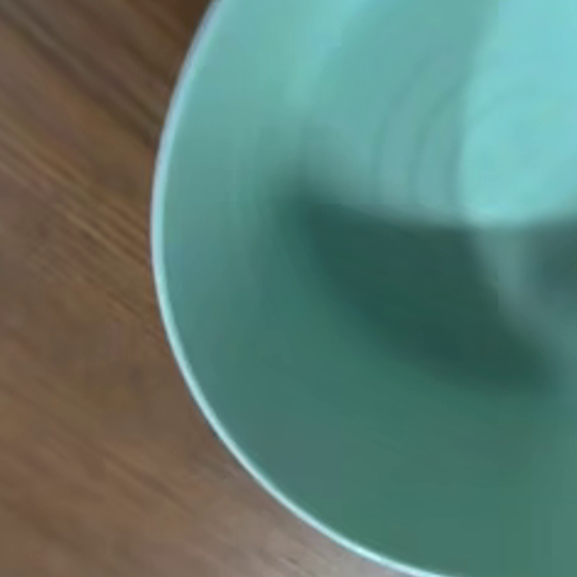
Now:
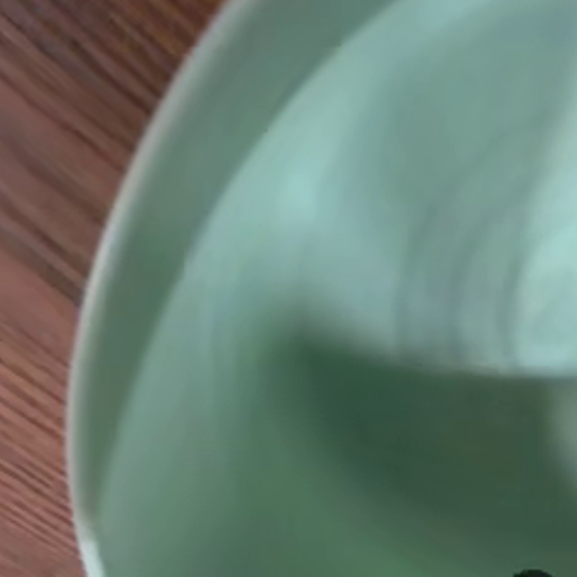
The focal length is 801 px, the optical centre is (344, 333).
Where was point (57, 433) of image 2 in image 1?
[144, 259]
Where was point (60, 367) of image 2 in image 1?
[152, 210]
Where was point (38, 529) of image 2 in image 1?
[132, 340]
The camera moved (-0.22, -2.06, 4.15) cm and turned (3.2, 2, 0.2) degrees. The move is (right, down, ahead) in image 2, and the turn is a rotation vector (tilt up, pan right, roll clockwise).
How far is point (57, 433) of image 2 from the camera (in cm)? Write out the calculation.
In image 1: (144, 259)
Lens distortion: small
Corrected for the turn = (144, 259) rotated by (-3.2, -2, -0.2) degrees = (115, 304)
Disparity in y = 304 − 433 = -129 px
Pixels from centre = 304 − 333 = -29 px
Depth = (focal length × move down − pixels from centre × move ahead) ÷ disparity = (801 × (-2.06) − (-29) × 4.15) ÷ (-129) = (-1650.06 − (-120.35)) ÷ (-129) = -1529.71 ÷ (-129) = 11.9 cm
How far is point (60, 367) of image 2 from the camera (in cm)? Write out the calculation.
In image 1: (152, 210)
Lens distortion: small
Corrected for the turn = (152, 210) rotated by (-3.2, -2, -0.2) degrees = (123, 255)
Disparity in y = 255 − 367 = -112 px
Pixels from centre = 255 − 333 = -78 px
Depth = (focal length × move down − pixels from centre × move ahead) ÷ disparity = (801 × (-2.06) − (-78) × 4.15) ÷ (-112) = (-1650.06 − (-323.7)) ÷ (-112) = -1326.36 ÷ (-112) = 11.8 cm
